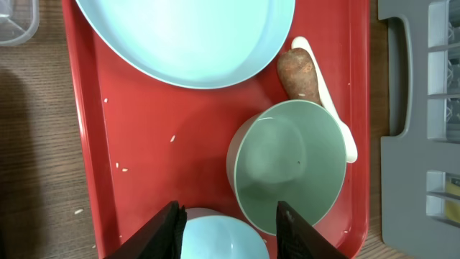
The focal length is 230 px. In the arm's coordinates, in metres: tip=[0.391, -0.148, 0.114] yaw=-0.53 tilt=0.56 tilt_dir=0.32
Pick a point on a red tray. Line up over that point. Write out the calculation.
Red tray: pixel (180, 144)
Spot straight below the gripper: (177, 161)
Offset right in the picture ~ 0.003 m
Offset up in the picture ~ 0.015 m
Picture right, in the arm's axes = (cos(yaw), sin(yaw)) = (cos(-0.53), sin(-0.53)) = (0.863, -0.506)
Picture up, in the arm's axes = (-sin(yaw), cos(yaw)) = (0.506, 0.863)
Move = offset right * picture right + offset up * picture up = 0.003 * (0.863, -0.506) + 0.015 * (0.506, 0.863) = (0.010, 0.011) m
Target = tip + move = (0.391, -0.148) + (0.010, 0.011) = (0.401, -0.137) m
Length of the move = sqrt(0.010**2 + 0.011**2) = 0.015 m
Lined up before the move (within 0.02 m)? 0.015 < 0.02, so yes
